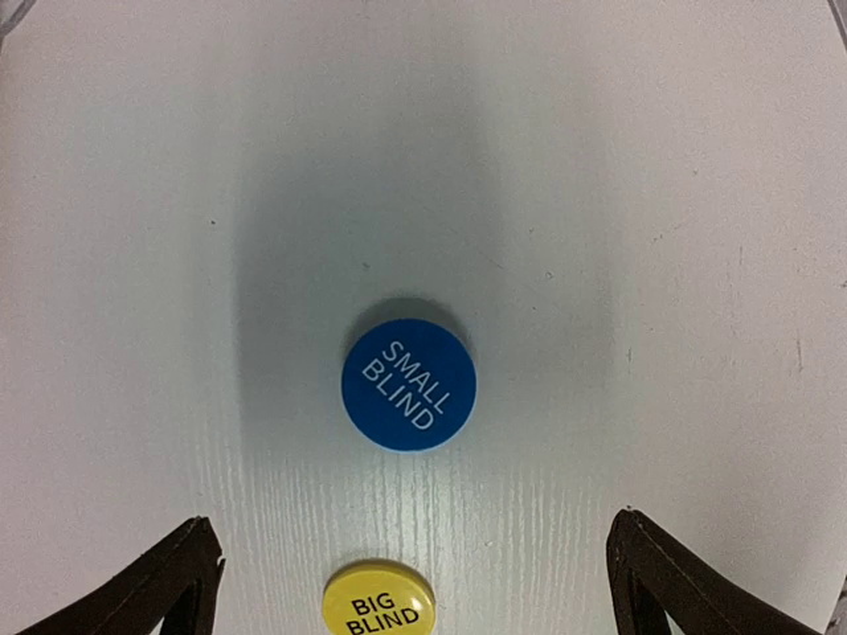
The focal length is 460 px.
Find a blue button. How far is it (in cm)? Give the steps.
Location: (410, 376)
Edge pixels: (342, 385), (475, 385)
Span in pixels = 475 − 342 = 133 px
Physical span ≈ 5.0 cm
Distance = focal length × physical span ÷ span in pixels = 460 × 5.0 ÷ 133 = 17.3 cm
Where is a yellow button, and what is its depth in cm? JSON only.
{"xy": [375, 595], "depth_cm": 16.9}
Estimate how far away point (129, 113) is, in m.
0.17
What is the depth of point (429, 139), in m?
0.17
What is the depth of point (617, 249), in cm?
16.9
